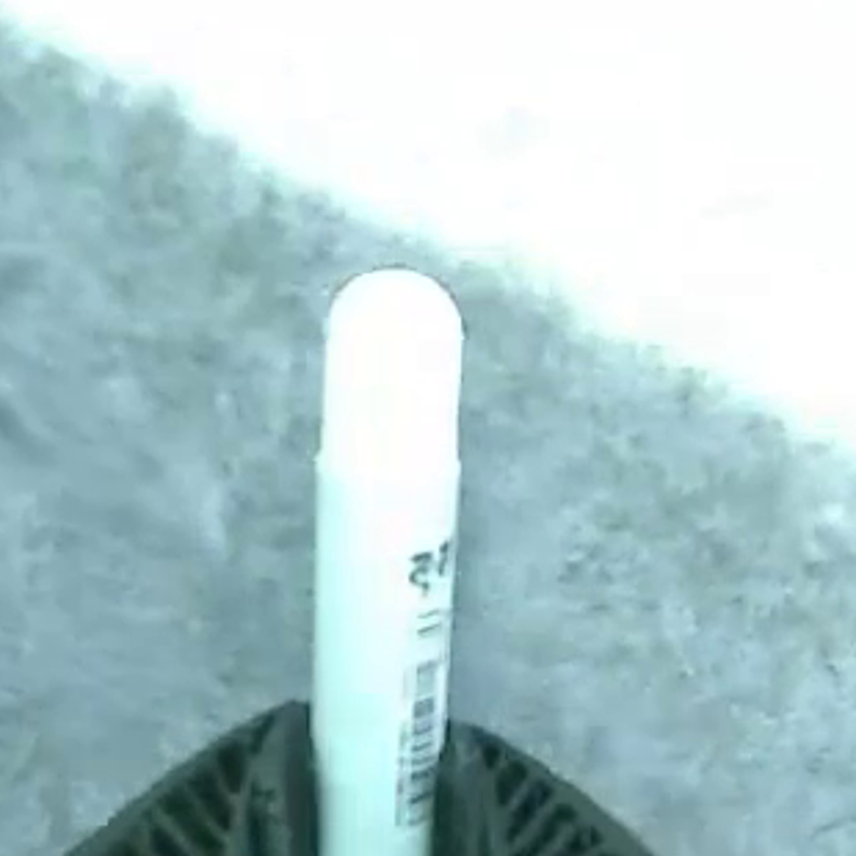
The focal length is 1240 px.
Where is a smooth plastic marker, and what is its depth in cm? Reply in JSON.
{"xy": [390, 440], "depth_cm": 11.0}
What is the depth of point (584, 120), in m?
0.131
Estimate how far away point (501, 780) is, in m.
0.118
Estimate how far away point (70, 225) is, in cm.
13.5
